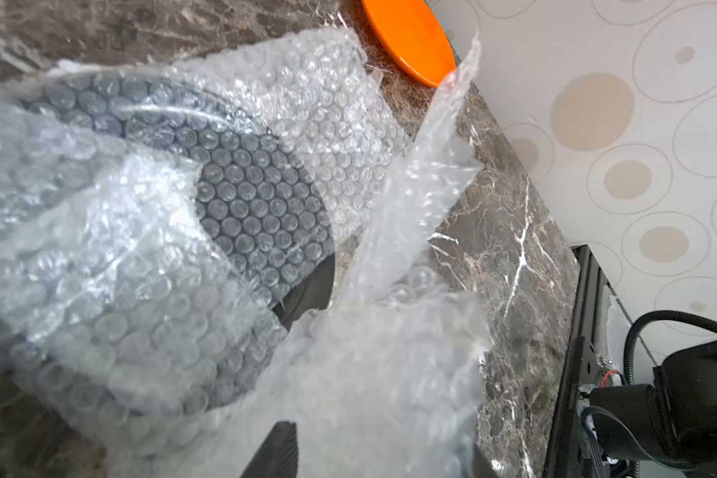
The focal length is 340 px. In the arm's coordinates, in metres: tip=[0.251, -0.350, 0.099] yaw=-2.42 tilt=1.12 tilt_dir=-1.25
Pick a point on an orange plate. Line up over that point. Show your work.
Orange plate: pixel (405, 25)
Spot straight below the gripper: (245, 443)
Offset right in the image ≈ 0.110 m
Offset up in the image ≈ 0.405 m
Image right, in the arm's axes = (cos(yaw), sin(yaw)) = (cos(-2.42), sin(-2.42)) = (-0.751, -0.661)
Image up, in the arm's axes = (-sin(yaw), cos(yaw)) = (0.661, -0.751)
Move = offset right · image right + offset up · image up = 0.110 · (-0.751, -0.661) + 0.405 · (0.661, -0.751) = (0.185, -0.377) m
Goal = tip + move = (0.251, -0.350) + (0.185, -0.377) = (0.436, -0.727) m
Length of the move = √(0.185² + (-0.377)²) = 0.420 m
Lined up already (within 0.02 m)? 0.420 ≥ 0.02, so no
